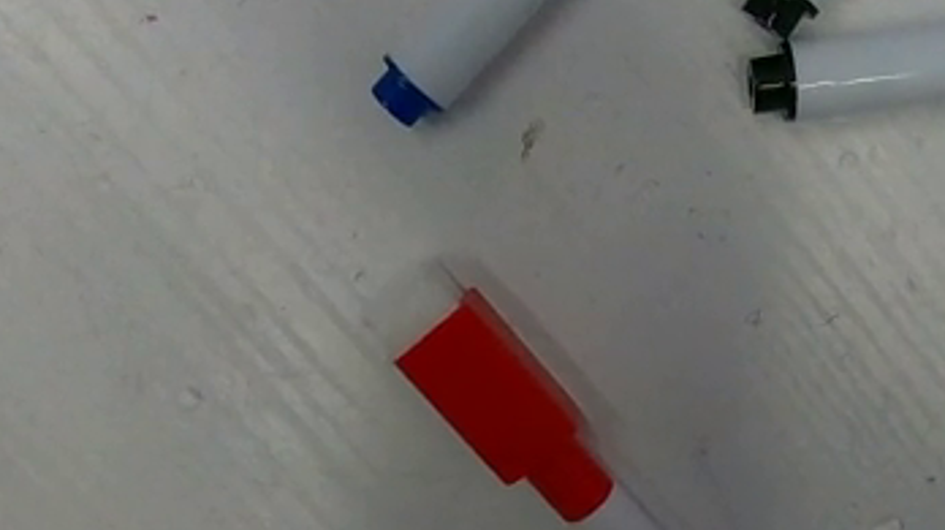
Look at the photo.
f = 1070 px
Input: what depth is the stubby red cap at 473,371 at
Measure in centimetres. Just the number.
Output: 14.2
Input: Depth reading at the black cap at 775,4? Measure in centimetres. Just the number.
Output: 12.8
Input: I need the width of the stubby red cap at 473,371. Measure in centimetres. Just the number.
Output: 1.4
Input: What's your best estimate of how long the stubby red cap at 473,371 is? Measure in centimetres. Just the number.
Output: 3.4
